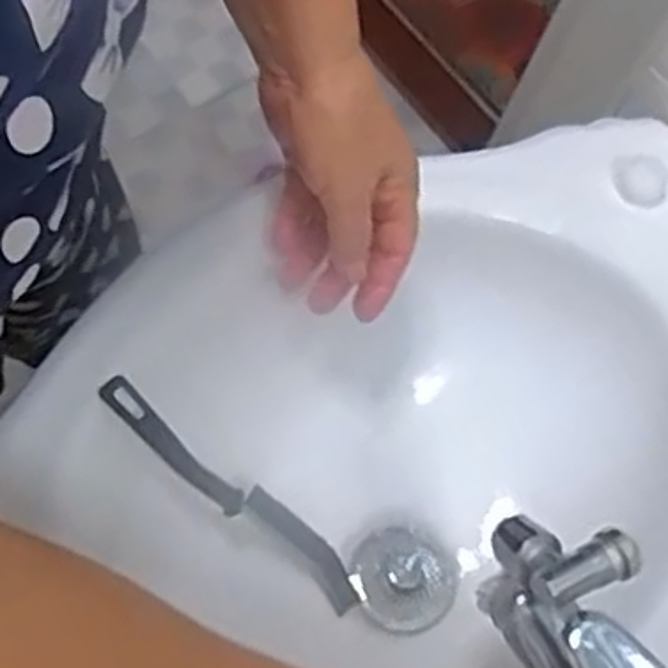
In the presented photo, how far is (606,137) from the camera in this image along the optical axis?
2.105 feet

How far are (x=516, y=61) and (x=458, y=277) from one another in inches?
39.84

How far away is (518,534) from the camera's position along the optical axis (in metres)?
0.461

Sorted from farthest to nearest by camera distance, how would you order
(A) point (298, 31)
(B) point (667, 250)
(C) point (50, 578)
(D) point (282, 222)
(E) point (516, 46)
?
(E) point (516, 46) → (B) point (667, 250) → (D) point (282, 222) → (A) point (298, 31) → (C) point (50, 578)

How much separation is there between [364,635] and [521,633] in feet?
0.551

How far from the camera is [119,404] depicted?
535mm

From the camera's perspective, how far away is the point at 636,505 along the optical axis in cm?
60.2

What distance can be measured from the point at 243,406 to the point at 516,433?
17.1cm

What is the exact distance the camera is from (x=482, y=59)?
61.55 inches

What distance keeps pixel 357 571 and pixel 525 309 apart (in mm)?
191

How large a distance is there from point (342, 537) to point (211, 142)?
98.7cm

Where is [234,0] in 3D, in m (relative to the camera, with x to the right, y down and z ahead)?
(-0.046, -0.156, 0.460)

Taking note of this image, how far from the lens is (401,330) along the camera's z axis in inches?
26.10

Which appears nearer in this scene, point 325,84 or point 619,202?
point 325,84

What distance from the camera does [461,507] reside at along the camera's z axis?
64.6 cm

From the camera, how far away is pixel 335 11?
1.478ft

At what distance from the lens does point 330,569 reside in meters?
0.625

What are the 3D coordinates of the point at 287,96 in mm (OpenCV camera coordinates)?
(-22, -114, 476)

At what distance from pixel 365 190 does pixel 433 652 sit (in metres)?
0.286

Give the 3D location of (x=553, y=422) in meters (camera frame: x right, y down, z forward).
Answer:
(0.132, 0.052, 0.633)

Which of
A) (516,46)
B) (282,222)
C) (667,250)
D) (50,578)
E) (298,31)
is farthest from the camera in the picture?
(516,46)

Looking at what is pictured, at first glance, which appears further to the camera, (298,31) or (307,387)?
(307,387)

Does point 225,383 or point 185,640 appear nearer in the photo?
point 185,640
